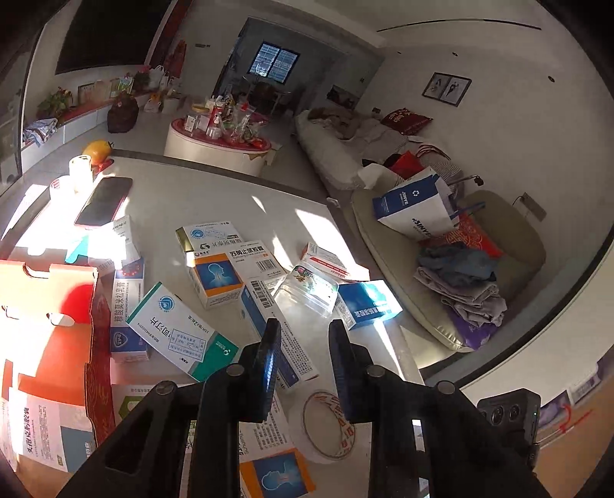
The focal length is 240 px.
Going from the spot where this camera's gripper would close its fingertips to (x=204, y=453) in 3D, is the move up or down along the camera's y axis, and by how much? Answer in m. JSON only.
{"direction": "down", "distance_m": 0.018}

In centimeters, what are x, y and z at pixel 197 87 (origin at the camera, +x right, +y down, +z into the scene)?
(-218.6, -365.1, 346.5)

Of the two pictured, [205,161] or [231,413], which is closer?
[231,413]

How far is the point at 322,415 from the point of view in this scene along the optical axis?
24.4 cm

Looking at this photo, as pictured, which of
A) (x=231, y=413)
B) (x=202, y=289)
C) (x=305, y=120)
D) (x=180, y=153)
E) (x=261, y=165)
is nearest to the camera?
(x=231, y=413)

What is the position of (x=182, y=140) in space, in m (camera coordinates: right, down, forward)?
(-0.720, -0.742, 1.137)

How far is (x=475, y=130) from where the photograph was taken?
147.7cm

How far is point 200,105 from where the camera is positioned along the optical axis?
1176 mm

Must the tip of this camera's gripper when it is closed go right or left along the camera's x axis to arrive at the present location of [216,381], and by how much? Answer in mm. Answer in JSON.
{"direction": "left", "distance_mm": 32}

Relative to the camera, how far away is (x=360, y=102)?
3485mm

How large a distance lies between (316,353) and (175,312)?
0.192 meters

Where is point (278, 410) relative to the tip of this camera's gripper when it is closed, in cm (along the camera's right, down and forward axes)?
(-2.5, 11.4, 7.5)

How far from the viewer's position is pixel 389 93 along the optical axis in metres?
2.734

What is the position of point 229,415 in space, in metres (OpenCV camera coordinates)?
(-0.024, 0.048, 0.061)

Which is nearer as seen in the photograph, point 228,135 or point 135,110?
point 228,135

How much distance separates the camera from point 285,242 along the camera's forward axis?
0.458 meters

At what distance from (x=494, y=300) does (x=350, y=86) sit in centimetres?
519.0

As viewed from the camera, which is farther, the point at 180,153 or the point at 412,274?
the point at 180,153

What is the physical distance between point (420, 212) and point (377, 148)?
1.808m

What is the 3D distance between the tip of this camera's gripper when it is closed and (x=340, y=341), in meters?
0.034

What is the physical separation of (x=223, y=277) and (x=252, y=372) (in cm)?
22.9

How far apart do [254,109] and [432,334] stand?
1529 millimetres

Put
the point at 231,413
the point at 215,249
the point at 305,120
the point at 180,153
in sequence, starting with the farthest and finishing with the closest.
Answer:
the point at 305,120, the point at 180,153, the point at 215,249, the point at 231,413

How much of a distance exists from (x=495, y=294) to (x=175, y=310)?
94.8 centimetres

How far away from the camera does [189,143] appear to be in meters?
1.146

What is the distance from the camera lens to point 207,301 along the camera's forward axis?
0.270 metres

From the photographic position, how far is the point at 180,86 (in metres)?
2.523
